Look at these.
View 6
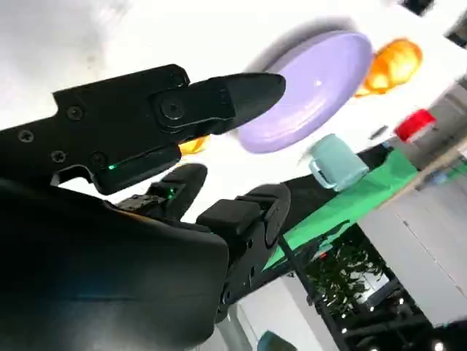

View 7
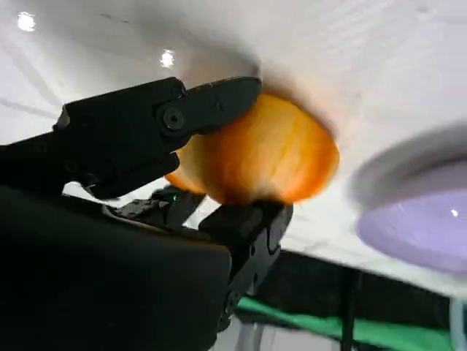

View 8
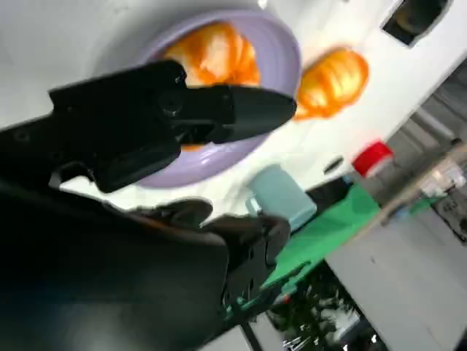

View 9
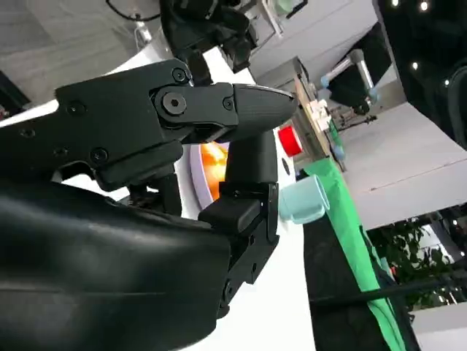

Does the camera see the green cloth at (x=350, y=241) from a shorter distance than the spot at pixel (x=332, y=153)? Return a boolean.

true

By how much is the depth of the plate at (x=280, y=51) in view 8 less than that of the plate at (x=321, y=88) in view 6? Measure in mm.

135 mm

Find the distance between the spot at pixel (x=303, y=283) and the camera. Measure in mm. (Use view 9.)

538 mm

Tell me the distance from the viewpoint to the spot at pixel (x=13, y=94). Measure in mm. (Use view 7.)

208 mm

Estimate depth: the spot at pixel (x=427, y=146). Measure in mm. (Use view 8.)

1433 mm

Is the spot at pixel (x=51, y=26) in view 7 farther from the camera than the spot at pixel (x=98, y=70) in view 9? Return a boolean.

false

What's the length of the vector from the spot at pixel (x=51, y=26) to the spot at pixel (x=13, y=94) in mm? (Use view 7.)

107 mm

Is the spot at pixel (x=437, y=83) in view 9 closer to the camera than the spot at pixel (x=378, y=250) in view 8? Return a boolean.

false

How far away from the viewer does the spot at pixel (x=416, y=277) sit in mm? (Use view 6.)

2192 mm

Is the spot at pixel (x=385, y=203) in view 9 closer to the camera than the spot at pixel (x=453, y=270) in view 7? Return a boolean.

false

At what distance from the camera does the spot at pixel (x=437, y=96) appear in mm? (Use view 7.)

111 mm

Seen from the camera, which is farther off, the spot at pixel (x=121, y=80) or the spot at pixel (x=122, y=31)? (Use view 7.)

the spot at pixel (x=121, y=80)

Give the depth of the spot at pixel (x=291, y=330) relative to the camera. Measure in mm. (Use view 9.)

410 mm

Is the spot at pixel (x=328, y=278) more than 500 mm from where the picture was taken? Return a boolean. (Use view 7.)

true

